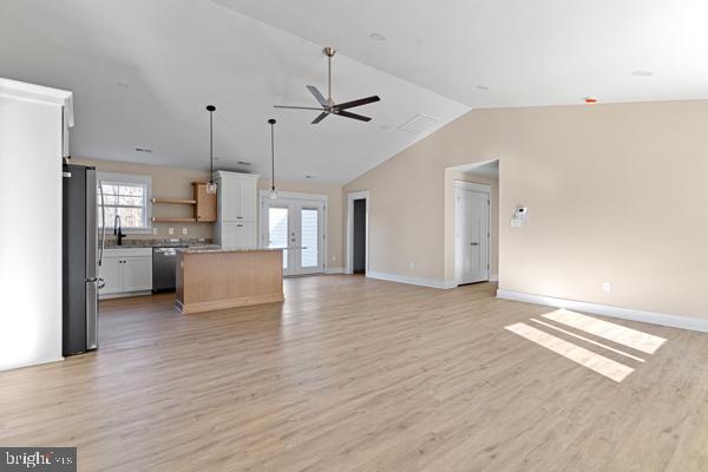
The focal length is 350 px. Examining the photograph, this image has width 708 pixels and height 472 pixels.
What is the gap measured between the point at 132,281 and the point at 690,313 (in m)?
8.43

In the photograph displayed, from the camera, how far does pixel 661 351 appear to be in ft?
11.6

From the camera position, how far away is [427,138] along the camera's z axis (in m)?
7.62

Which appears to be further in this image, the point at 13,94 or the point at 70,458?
the point at 13,94

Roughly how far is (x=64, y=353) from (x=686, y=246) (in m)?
7.03

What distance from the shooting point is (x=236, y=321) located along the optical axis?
461 centimetres

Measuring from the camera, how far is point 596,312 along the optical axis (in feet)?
16.7

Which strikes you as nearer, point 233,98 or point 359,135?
point 233,98

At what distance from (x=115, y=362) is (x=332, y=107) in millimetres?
3522

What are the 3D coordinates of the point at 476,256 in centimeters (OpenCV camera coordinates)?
(275, 47, 793)

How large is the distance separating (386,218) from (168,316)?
207 inches

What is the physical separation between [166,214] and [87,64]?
3.53 meters

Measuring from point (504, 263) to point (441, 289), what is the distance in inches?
56.1

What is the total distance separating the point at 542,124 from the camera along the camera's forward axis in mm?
5652

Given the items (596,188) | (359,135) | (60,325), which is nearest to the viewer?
(60,325)

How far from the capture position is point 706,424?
220 cm

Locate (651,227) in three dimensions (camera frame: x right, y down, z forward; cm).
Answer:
(390, -12, 460)

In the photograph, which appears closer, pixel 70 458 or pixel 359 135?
pixel 70 458

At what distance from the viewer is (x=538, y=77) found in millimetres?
4242

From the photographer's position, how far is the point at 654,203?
4570 millimetres

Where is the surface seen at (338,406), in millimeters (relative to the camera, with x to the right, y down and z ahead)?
(-109, 1162, 2395)

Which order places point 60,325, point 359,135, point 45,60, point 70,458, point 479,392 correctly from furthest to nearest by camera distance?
point 359,135, point 45,60, point 60,325, point 479,392, point 70,458

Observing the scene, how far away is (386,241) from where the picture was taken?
8.59 m
